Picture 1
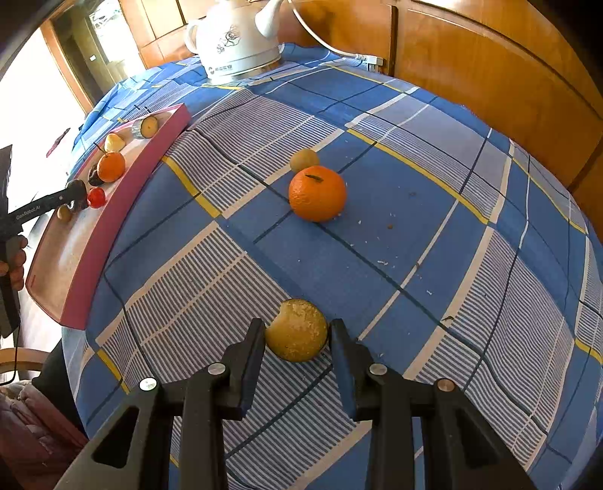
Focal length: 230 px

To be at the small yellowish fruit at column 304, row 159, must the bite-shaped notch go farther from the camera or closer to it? farther
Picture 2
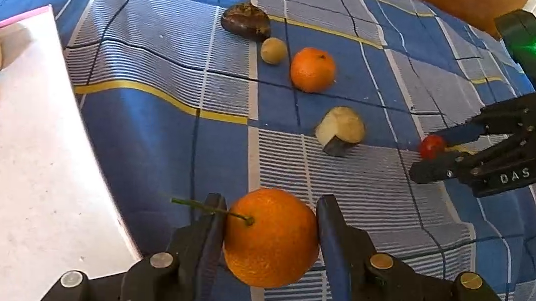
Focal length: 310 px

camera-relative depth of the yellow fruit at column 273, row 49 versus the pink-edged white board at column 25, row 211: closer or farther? farther
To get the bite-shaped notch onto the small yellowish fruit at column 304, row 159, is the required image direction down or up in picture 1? up
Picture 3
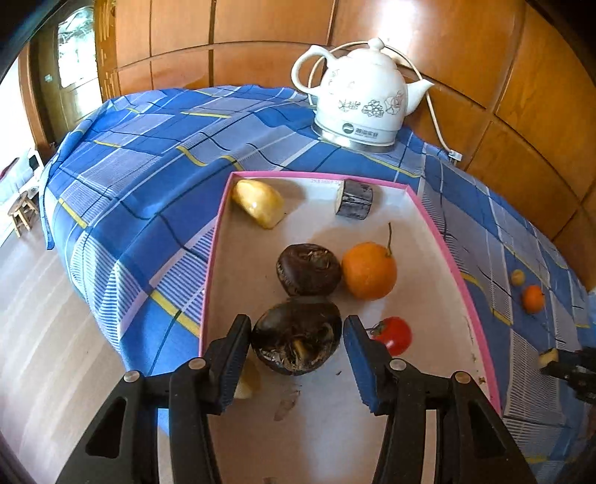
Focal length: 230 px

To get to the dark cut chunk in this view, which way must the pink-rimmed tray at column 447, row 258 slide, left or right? left
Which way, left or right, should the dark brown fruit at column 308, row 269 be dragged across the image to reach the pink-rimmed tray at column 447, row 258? right
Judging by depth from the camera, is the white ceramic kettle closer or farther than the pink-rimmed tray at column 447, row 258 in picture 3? farther
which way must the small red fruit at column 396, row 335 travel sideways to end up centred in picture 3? left
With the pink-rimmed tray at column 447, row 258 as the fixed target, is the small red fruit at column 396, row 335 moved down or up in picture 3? up
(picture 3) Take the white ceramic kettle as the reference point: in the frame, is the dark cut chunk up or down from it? down
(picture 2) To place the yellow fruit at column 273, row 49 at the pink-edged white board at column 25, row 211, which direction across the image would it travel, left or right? left
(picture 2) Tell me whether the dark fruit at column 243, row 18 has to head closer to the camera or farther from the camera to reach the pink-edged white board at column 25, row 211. closer
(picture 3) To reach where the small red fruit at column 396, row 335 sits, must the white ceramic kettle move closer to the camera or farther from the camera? closer
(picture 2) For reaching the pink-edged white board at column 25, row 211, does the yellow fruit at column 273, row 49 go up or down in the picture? down
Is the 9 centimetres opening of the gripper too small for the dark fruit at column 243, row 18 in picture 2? no
